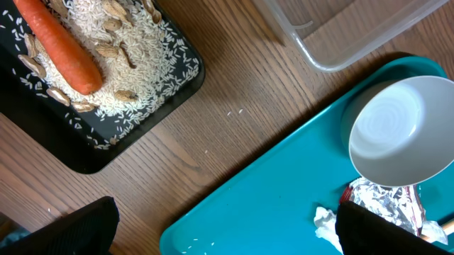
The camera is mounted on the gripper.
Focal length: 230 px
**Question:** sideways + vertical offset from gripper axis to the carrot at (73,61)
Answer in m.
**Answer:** Left 0.145 metres; up 0.034 metres.

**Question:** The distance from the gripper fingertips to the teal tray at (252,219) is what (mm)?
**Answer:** Approximately 245 millimetres.

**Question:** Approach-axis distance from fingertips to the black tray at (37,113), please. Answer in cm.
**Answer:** Approximately 15.6 centimetres.

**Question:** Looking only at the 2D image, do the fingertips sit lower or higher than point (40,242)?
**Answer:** Higher.

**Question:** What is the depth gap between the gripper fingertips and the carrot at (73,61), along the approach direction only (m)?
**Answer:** Approximately 0.149 metres.

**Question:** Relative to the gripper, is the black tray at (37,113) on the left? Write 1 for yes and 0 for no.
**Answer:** 1

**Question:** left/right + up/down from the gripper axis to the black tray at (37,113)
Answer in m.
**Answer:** Left 0.206 metres; down 0.022 metres.

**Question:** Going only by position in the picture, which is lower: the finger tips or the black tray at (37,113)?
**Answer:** The finger tips.

